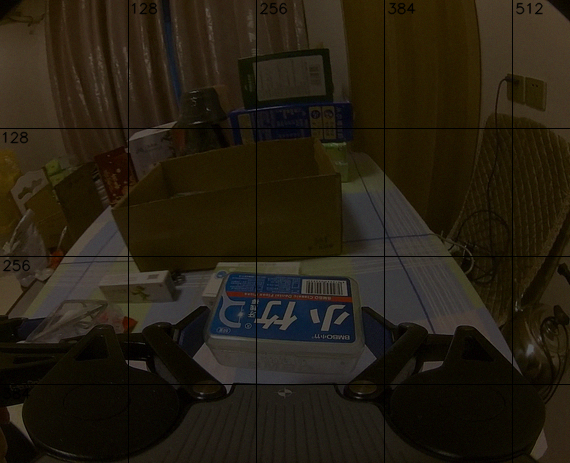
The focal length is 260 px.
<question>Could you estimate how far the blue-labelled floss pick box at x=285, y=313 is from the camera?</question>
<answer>Maybe 12.2 centimetres.</answer>
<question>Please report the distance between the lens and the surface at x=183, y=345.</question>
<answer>9.7 centimetres from the camera.</answer>
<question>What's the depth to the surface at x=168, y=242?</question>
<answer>36.5 centimetres or so.</answer>
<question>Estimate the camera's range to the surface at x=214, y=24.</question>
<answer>The camera is 107.9 centimetres from the surface at x=214, y=24.</answer>
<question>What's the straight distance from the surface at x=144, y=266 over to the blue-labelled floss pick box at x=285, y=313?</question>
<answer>Roughly 35.3 centimetres in a straight line.</answer>
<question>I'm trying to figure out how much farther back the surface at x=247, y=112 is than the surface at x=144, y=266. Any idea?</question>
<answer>14.8 centimetres farther.</answer>
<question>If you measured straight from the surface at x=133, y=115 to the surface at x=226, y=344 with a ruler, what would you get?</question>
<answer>roughly 176.3 centimetres</answer>
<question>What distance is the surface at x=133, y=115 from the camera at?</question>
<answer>It's 134.1 centimetres away.</answer>
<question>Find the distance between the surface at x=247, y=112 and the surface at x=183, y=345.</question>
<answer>approx 56.1 centimetres</answer>
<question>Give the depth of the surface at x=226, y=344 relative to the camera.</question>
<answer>That's 11.5 centimetres.</answer>
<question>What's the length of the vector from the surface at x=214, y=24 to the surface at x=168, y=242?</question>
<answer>Best guess: 144.9 centimetres.</answer>
